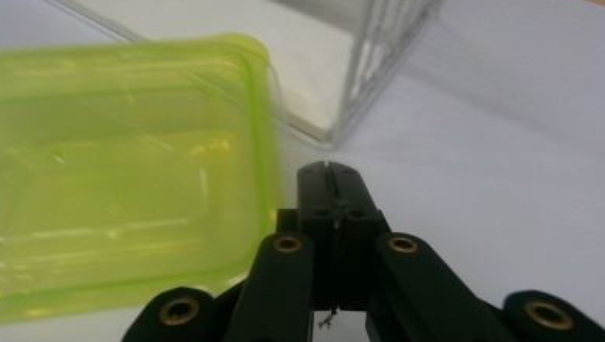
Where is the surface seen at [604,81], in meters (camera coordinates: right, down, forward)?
(0.196, -0.058, 0.225)

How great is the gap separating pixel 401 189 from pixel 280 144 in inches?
2.63

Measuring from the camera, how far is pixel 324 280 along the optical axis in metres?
0.08

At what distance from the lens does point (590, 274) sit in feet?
0.51

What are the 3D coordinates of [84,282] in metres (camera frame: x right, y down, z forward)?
(-0.083, 0.042, 0.124)

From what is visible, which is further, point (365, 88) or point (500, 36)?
point (500, 36)

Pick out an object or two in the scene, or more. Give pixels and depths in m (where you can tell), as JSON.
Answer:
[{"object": "white wire rack", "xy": [382, 37]}, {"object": "yellow-green lidded container", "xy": [105, 183], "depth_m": 0.159}]

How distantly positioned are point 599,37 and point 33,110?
36.8cm

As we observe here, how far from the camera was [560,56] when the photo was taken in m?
0.23

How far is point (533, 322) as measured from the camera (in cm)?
5.4

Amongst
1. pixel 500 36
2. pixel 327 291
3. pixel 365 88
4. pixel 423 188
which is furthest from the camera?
pixel 500 36

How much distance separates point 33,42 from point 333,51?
19.4cm

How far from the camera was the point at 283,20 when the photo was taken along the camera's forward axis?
0.709ft

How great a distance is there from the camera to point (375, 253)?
7.3 cm

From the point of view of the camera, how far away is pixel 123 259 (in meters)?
0.13

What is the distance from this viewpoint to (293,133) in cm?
18.5

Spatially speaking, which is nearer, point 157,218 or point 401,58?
point 157,218

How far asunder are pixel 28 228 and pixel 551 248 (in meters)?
0.23
